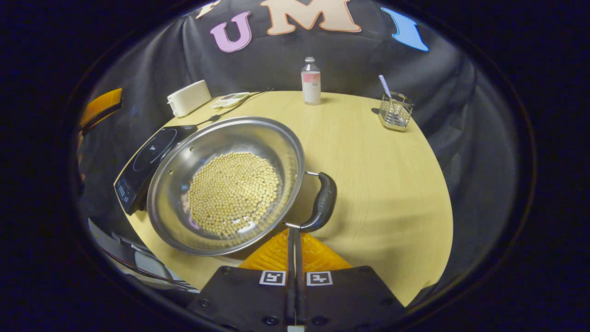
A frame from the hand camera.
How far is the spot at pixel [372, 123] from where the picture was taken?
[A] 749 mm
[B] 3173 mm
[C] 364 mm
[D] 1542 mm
[C]
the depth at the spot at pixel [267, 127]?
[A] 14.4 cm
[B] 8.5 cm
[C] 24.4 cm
[C]
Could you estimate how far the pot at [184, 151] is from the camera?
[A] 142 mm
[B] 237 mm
[B]
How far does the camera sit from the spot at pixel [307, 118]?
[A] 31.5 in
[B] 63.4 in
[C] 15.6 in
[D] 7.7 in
[C]
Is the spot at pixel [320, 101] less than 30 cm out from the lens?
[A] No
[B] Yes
[A]
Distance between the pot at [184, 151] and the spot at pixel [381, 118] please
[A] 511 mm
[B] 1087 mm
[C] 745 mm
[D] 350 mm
[A]
